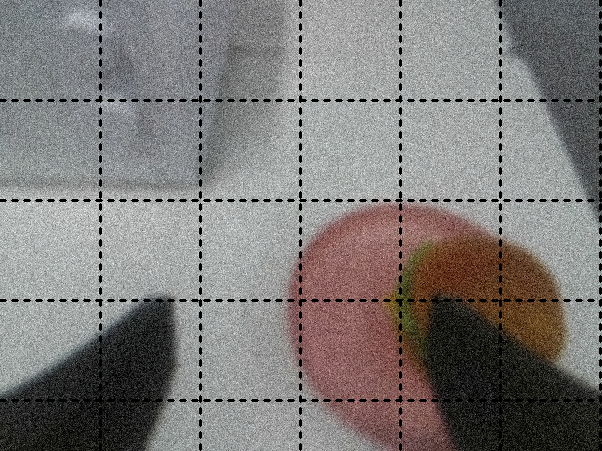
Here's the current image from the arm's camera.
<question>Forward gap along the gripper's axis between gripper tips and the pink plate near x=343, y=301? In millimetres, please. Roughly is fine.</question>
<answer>253 mm forward.</answer>
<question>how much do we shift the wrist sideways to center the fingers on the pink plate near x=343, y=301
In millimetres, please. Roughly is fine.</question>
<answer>Looks like 43 mm to the right.</answer>
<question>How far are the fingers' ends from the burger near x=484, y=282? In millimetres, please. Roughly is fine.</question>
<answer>About 221 mm.</answer>
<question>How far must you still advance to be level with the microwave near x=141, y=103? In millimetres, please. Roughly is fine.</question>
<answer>I'd say 301 mm.</answer>
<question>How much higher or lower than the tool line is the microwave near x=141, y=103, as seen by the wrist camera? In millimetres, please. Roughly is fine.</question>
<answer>12 mm up.</answer>
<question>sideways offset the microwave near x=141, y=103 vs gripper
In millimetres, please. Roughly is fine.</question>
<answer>Something like 126 mm to the left.</answer>
